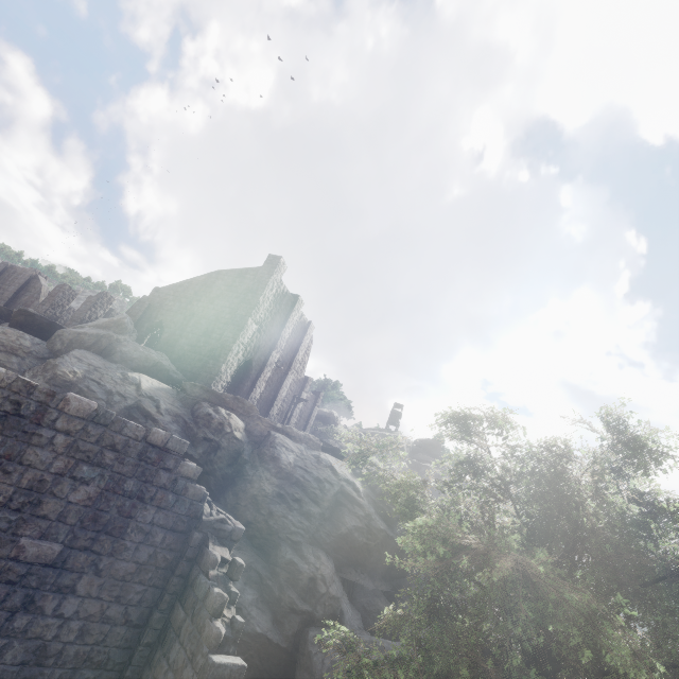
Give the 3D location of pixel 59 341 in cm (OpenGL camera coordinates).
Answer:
(-1481, -8, -1798)

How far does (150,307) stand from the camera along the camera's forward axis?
92.0 ft

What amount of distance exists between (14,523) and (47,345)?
1415cm

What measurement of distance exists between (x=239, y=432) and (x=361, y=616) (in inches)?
424

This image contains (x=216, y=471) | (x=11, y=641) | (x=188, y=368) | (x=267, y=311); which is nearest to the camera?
(x=11, y=641)

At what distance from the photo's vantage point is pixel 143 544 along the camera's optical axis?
337 inches

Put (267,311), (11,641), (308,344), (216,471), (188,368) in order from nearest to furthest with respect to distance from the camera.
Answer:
1. (11,641)
2. (216,471)
3. (188,368)
4. (267,311)
5. (308,344)

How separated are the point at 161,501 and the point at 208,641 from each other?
3465 millimetres

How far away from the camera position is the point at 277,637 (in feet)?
42.0

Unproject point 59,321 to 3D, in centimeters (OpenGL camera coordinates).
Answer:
(-3330, 209, -4044)

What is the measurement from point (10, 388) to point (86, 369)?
9.95 metres

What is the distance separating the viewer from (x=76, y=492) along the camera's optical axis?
7.86 meters

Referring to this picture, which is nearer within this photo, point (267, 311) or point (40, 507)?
point (40, 507)

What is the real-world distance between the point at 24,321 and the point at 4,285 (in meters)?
20.8

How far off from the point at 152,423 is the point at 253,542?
7061mm

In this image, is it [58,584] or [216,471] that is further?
[216,471]

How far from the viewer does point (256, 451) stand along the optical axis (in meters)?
17.7

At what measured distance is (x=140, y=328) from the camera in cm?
2708

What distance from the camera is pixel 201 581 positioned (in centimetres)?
808

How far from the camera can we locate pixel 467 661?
15.2 feet

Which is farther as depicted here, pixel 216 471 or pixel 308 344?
pixel 308 344

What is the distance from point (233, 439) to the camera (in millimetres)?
17141

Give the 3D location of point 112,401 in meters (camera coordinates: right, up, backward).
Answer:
(-10.34, -2.83, -15.49)
